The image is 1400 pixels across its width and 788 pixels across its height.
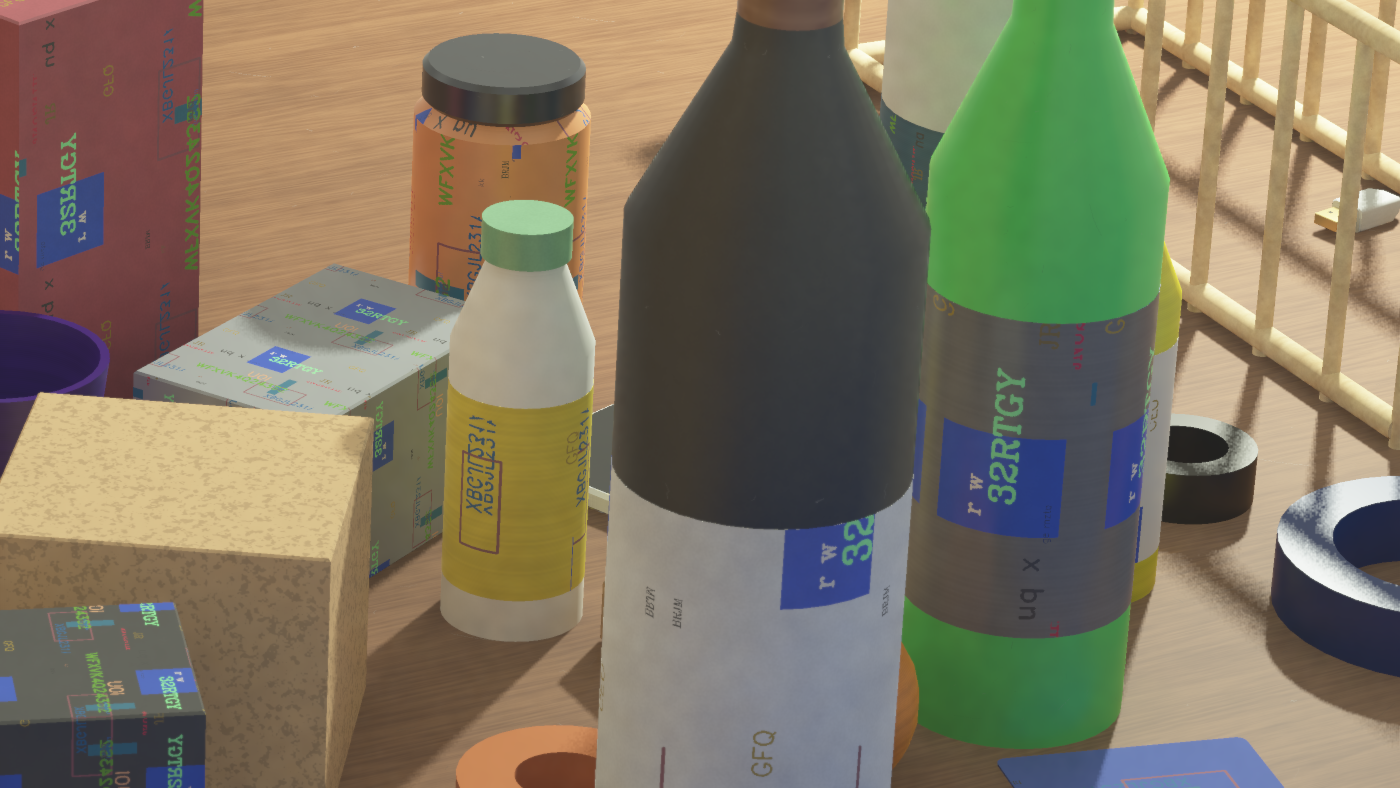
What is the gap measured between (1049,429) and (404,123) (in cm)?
58.5

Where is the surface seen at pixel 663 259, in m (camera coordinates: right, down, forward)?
(-0.010, -0.038, 1.562)

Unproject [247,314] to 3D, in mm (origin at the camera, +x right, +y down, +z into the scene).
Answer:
(-156, -27, 1916)

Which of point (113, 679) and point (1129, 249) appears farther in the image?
point (1129, 249)

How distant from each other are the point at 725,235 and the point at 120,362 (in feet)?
1.39

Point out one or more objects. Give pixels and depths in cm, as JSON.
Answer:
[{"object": "plug", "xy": [1368, 212], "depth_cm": 221.9}]

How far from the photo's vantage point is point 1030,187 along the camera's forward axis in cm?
172.5

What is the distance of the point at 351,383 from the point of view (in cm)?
186.8

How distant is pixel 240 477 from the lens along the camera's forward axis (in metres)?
1.73

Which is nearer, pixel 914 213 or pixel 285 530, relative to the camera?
pixel 914 213

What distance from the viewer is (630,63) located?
2354 mm

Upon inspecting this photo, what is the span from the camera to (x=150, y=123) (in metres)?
1.89

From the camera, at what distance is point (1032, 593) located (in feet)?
5.83

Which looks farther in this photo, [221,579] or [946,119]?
[946,119]

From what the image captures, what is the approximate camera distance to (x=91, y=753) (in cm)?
159.1

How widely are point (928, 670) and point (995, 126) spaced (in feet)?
0.62

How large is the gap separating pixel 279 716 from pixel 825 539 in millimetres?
209

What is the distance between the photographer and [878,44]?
2357 millimetres
